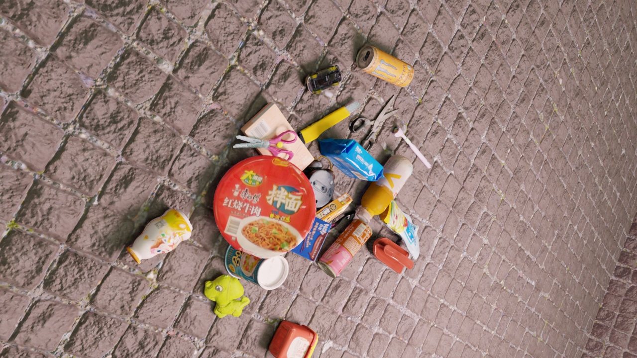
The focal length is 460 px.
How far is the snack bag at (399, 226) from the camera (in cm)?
120.1
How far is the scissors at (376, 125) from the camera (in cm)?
111.2
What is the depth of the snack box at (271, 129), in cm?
93.1
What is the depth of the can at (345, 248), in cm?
108.9
